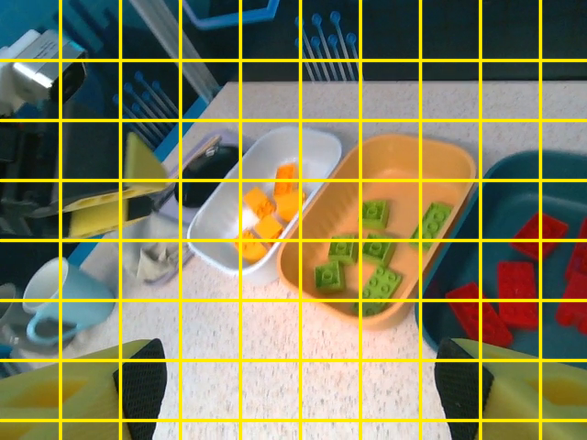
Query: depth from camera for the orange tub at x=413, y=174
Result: 48.9 centimeters
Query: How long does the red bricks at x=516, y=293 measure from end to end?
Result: 6.7 centimeters
